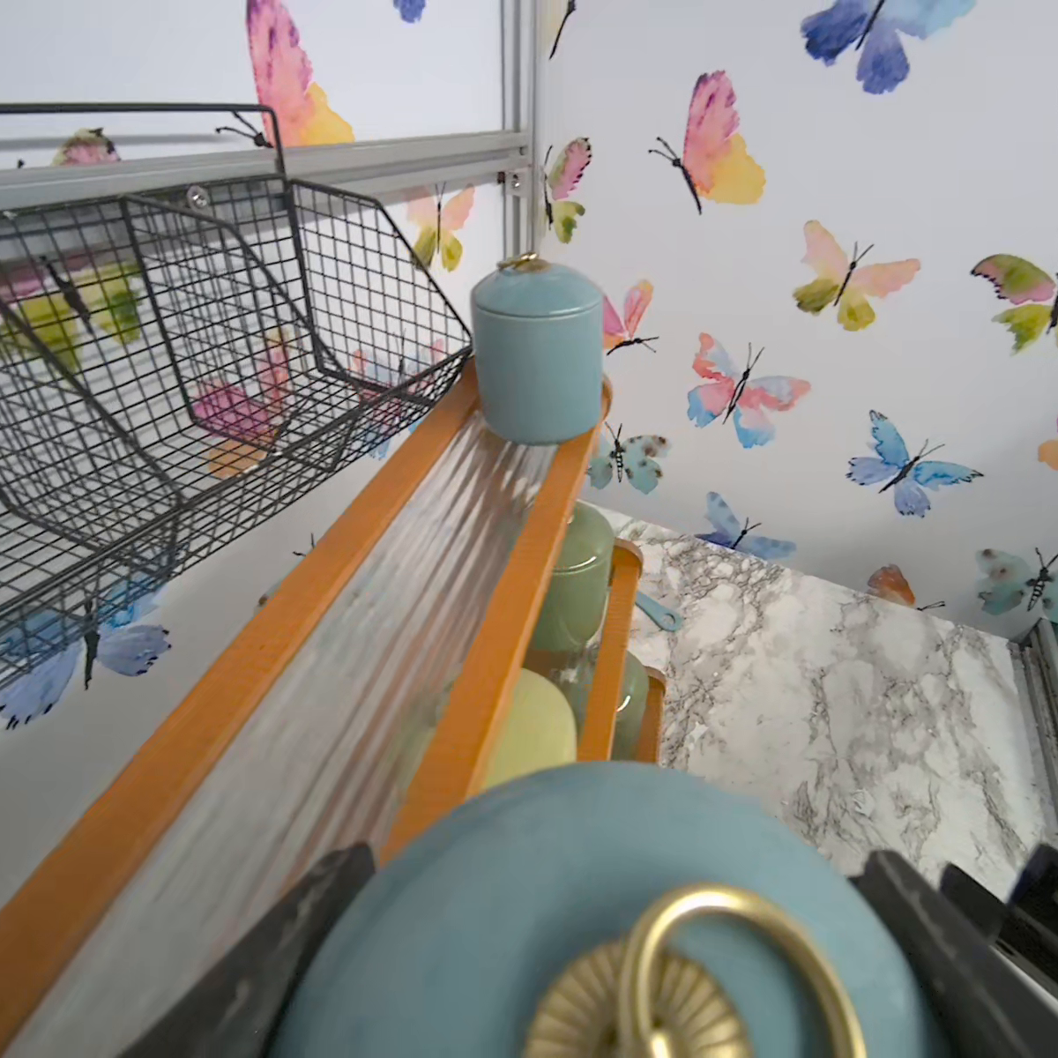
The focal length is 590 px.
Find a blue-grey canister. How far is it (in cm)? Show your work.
Pixel: (535, 299)
Edge pixels: (474, 349), (602, 349)
Span in the image = 602 - 474 = 128 px
True span ≈ 7.4 cm
Distance from the camera = focal length · true span / span in the image = 590 · 7.4 / 128 = 34.1 cm
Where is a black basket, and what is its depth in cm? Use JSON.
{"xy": [235, 350], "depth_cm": 42.7}
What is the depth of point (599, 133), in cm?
66.8
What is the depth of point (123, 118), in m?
0.34
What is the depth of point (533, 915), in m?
0.06
